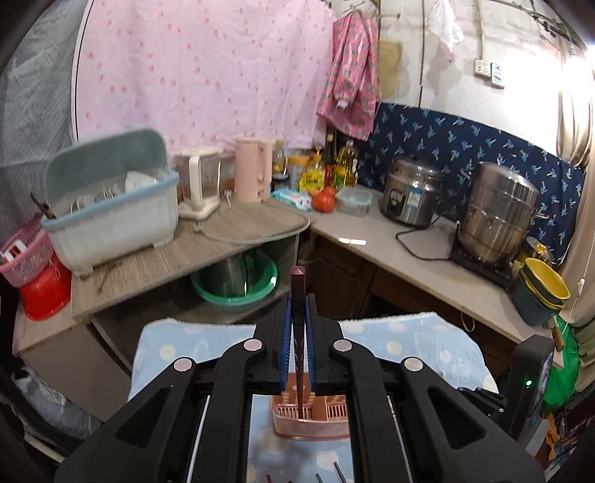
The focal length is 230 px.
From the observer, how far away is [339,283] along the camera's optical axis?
97.3cm

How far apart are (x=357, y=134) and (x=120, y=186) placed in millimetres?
1123

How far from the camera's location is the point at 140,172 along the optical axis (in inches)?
22.64

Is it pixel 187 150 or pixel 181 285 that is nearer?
pixel 187 150

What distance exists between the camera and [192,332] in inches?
15.87

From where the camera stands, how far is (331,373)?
66 mm

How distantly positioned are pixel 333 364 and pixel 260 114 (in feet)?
3.370

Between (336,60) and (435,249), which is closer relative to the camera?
(435,249)

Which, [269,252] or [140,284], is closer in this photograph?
[140,284]

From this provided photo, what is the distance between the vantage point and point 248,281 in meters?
0.886

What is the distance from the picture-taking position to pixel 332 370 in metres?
0.068

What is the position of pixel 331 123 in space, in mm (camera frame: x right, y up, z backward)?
(176, 622, -1091)

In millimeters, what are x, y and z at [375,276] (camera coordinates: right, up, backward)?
(279, -127, -785)

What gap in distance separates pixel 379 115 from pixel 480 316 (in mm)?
1060

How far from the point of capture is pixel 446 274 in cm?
61.7

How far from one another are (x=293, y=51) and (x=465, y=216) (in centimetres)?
104.3

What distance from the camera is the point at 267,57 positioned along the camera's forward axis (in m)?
0.746
